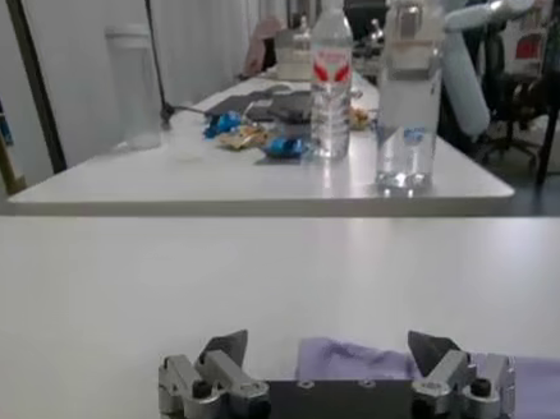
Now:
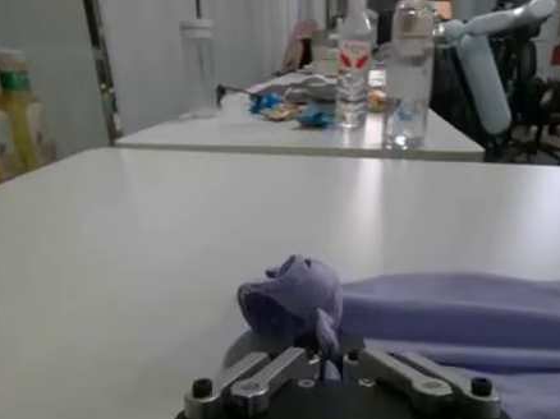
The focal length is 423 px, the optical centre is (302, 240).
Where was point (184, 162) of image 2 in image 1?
[98, 240]
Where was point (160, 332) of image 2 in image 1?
out of view
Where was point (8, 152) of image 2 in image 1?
out of view
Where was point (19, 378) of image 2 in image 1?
out of view
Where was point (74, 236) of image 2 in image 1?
out of view
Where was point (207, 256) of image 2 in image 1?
out of view
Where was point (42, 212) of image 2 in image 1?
out of view
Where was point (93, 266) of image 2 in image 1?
out of view
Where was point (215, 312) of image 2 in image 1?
out of view
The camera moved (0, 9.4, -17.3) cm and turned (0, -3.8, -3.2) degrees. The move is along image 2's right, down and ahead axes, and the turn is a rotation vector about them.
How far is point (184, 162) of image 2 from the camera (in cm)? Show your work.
In image 1: (98, 240)
Lens distortion: small
With the camera's turn undone = (98, 240) rotated by (0, 3.8, 3.2) degrees = (132, 230)
Disparity in y = 230 - 162 = 68 px
Pixels from centre = 230 - 240 = -10 px
Depth = (focal length · move down - pixels from centre · move ahead) / disparity = (423 · 9.4 - (-10) · (-17.3)) / 68 = (3976.2 - 173) / 68 = 3803.2 / 68 = 55.9 cm
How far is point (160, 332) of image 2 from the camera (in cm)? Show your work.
In image 1: out of view, so can't triangulate
Estimated depth ≈ 25.0 cm
